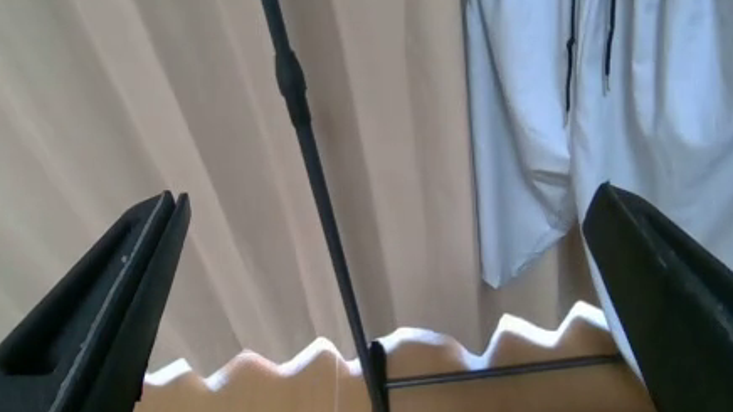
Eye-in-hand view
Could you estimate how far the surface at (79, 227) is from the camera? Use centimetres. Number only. 103.1
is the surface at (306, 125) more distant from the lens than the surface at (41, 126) no
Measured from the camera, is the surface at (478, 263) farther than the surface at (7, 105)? yes
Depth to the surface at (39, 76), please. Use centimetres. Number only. 82.7
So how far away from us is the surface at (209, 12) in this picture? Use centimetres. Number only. 83.3
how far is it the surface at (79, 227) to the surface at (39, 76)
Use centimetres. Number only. 32.1
